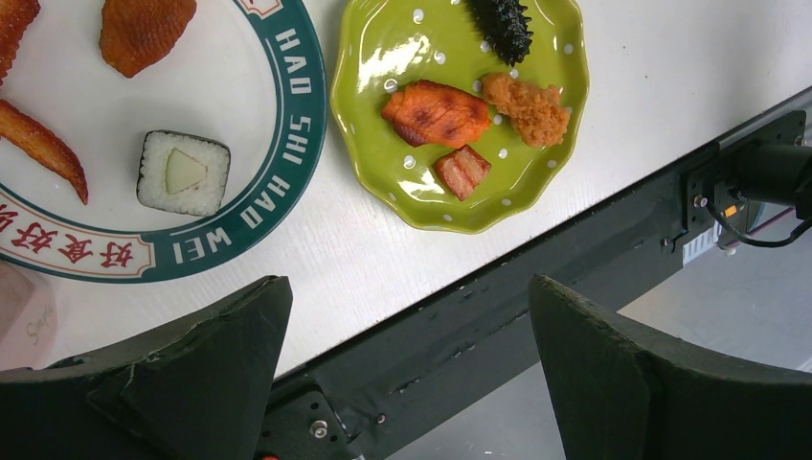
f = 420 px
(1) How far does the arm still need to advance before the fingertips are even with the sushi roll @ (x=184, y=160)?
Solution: The gripper's remaining advance to be level with the sushi roll @ (x=184, y=160) is 3.3 inches.
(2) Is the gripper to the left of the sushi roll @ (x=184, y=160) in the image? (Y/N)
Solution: N
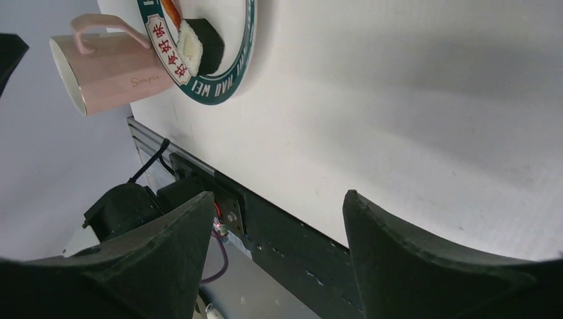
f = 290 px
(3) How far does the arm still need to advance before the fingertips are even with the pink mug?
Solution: The gripper's remaining advance to be level with the pink mug is 7.1 inches.
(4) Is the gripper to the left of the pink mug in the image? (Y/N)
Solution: N
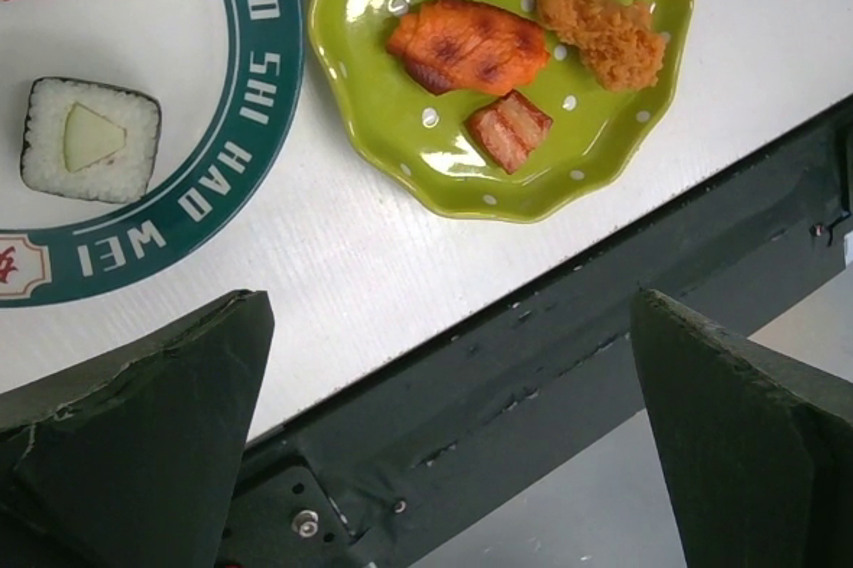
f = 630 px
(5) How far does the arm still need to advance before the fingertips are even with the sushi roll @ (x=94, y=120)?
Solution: The gripper's remaining advance to be level with the sushi roll @ (x=94, y=120) is 3.4 inches.
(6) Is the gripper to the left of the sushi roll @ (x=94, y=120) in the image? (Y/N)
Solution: N
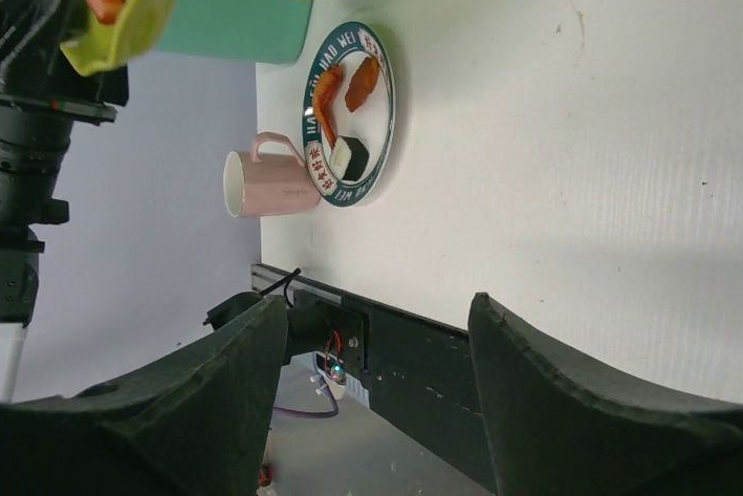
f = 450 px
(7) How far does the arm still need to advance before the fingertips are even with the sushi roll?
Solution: The gripper's remaining advance to be level with the sushi roll is 11.9 inches.
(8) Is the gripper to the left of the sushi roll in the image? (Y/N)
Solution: N
